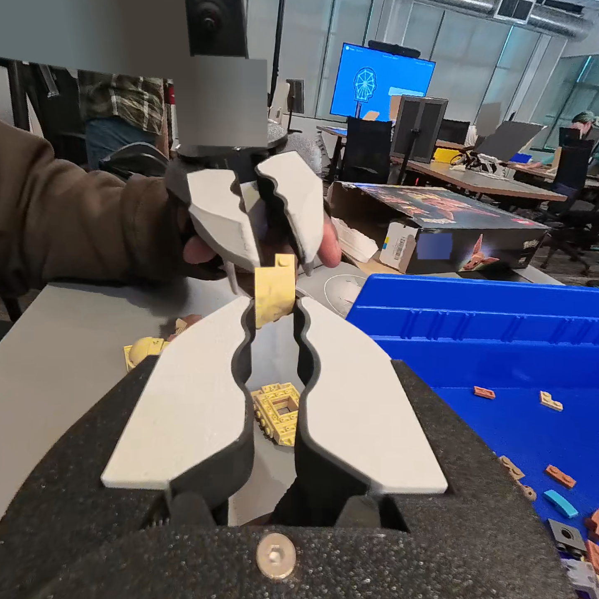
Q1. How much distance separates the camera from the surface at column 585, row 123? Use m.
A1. approx. 3.535 m

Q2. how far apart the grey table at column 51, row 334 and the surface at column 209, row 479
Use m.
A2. approx. 0.297 m

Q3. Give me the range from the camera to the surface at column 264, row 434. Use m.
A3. approx. 0.229 m

